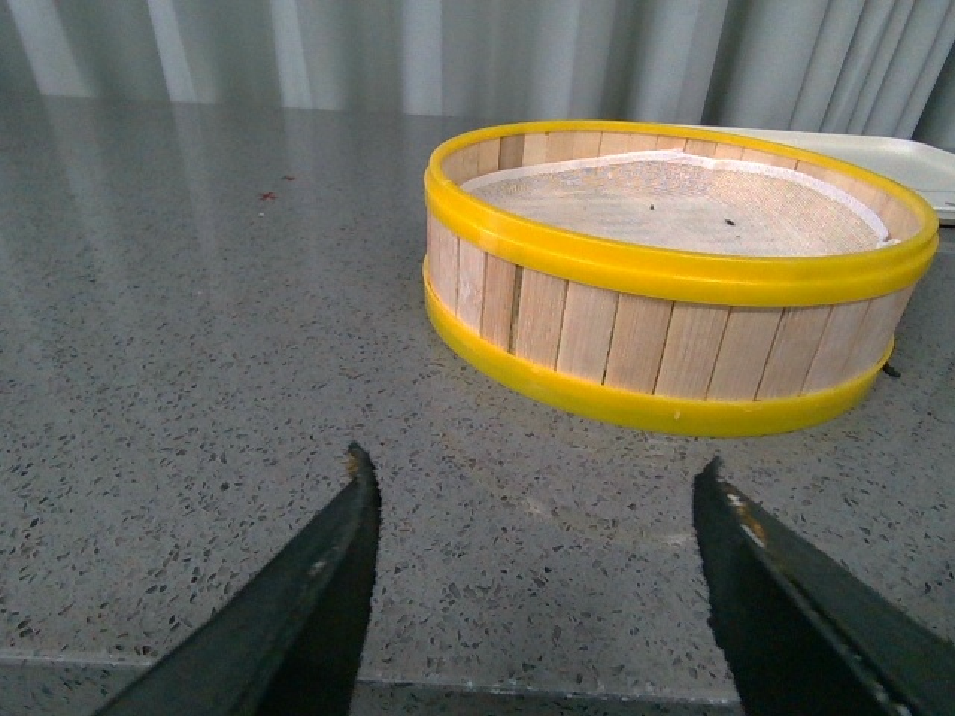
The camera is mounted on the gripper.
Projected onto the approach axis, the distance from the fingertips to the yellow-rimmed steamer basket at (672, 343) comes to 9.8cm.
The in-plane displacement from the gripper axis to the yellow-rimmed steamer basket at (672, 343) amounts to 5.6cm to the right and 2.3cm down.
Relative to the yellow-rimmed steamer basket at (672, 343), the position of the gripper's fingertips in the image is lower.
